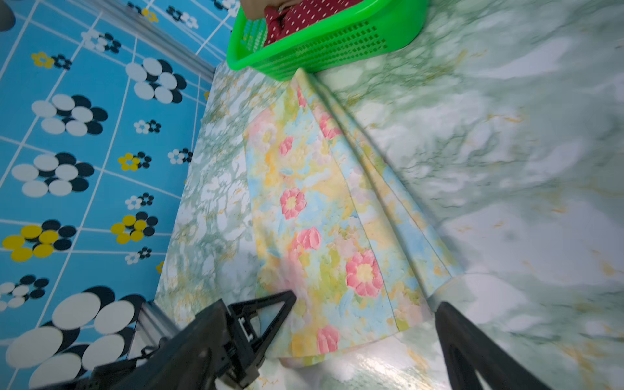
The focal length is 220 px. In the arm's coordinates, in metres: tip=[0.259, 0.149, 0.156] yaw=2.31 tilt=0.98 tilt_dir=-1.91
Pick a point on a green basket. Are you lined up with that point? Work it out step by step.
Green basket: at (378, 26)
Spot straight below the gripper: (410, 296)
Offset right in the picture ≈ 0.010 m (measured parallel to the ground, though from here the point appears left of the landing spot)
Offset up in the picture ≈ 0.269 m
Picture right, in the arm's axes = (cos(yaw), sin(yaw)) = (cos(2.31), sin(2.31)) = (-0.674, 0.739)
Picture up, in the arm's axes = (-sin(yaw), cos(yaw)) = (-0.739, -0.674)
Move = offset right × picture right + offset up × picture up = 0.010 × (-0.674, 0.739) + 0.269 × (-0.739, -0.674) = (-0.206, -0.174) m
New position = tip + move = (0.259, 0.149) + (-0.206, -0.174) = (0.053, -0.025) m
Length of the move = √((-0.206)² + (-0.174)²) = 0.270 m
Lined up (within 0.02 m)? 0.270 ≥ 0.02, so no
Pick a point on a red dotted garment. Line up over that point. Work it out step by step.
Red dotted garment: at (284, 22)
Spot straight below the gripper: (410, 296)
Offset right in the picture ≈ -0.127 m
Offset up in the picture ≈ 0.364 m
Picture right, in the arm's axes = (cos(yaw), sin(yaw)) = (cos(2.31), sin(2.31)) = (-0.674, 0.739)
Picture up, in the arm's axes = (-sin(yaw), cos(yaw)) = (-0.739, -0.674)
Move = offset right × picture right + offset up × picture up = -0.127 × (-0.674, 0.739) + 0.364 × (-0.739, -0.674) = (-0.183, -0.339) m
New position = tip + move = (0.259, 0.149) + (-0.183, -0.339) = (0.076, -0.190) m
Length of the move = √((-0.183)² + (-0.339)²) = 0.385 m
Already lined up (within 0.02 m)? 0.385 ≥ 0.02, so no
